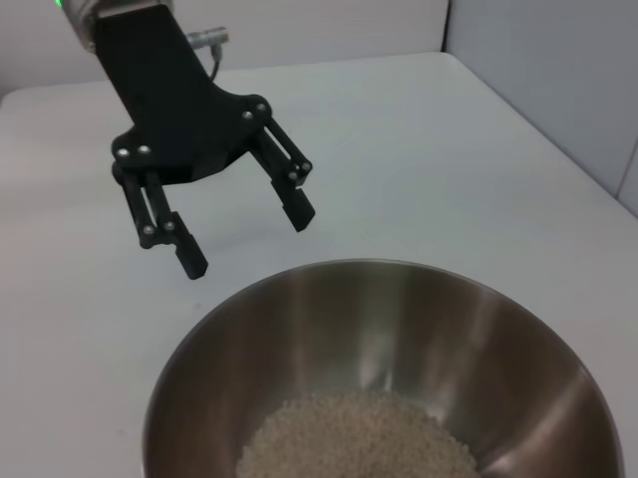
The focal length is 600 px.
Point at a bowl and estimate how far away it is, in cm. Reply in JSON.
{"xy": [422, 333], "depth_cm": 37.6}
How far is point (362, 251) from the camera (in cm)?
52.0
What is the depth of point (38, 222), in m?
0.543
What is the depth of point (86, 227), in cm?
53.9
